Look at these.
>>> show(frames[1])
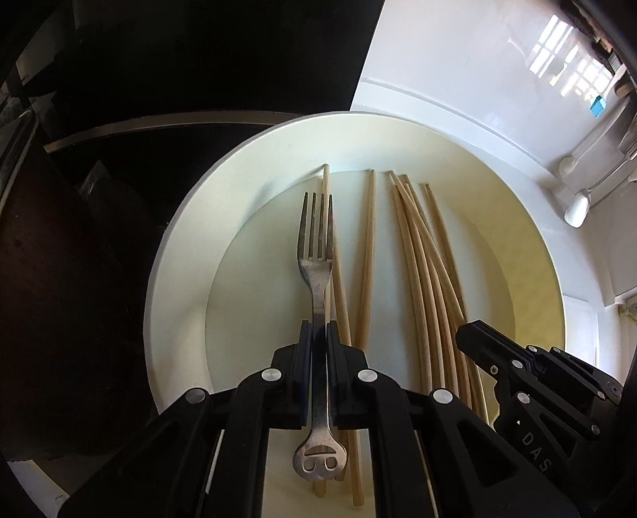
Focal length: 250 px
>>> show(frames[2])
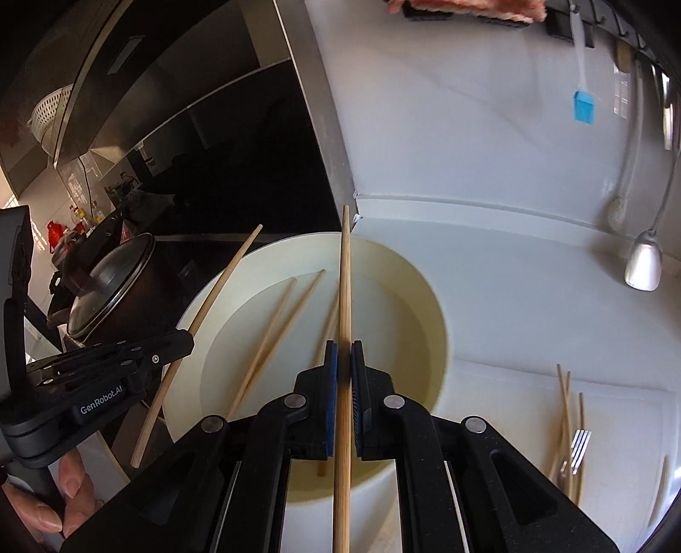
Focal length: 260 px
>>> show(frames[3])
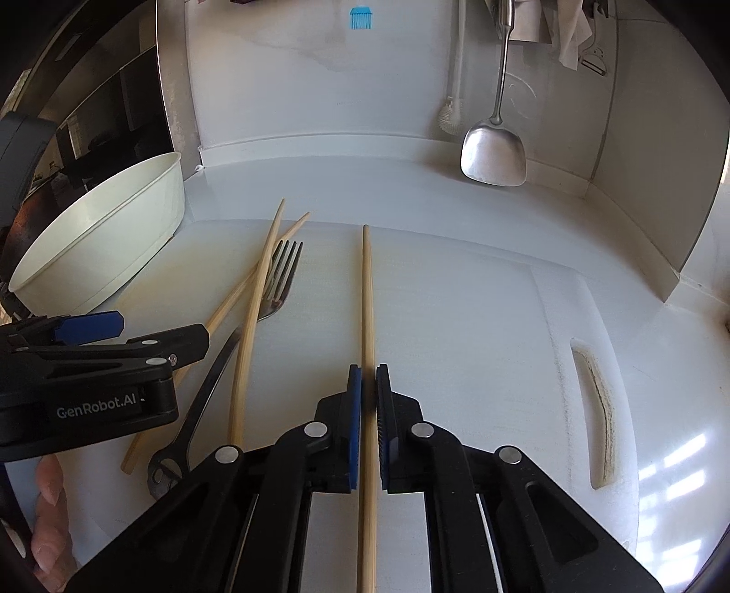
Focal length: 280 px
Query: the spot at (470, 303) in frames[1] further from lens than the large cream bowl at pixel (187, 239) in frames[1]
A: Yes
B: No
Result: A
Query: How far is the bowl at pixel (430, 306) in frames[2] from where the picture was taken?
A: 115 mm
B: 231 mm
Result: B
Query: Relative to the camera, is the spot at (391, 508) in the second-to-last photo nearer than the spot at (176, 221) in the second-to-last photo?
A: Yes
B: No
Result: A
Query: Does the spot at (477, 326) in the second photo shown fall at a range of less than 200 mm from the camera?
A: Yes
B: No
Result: B
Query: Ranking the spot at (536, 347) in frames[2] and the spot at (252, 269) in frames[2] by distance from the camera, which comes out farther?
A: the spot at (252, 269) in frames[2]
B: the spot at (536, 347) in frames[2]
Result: A
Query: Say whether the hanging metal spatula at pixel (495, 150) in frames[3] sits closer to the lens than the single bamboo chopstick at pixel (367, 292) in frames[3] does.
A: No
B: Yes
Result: A
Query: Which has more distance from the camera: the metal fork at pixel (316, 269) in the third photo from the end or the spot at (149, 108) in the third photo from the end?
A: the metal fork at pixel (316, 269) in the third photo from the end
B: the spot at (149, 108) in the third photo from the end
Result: B
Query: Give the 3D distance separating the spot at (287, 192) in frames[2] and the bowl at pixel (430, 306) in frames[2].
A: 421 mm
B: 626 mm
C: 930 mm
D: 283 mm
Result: D
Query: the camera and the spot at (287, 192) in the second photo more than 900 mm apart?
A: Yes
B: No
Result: B
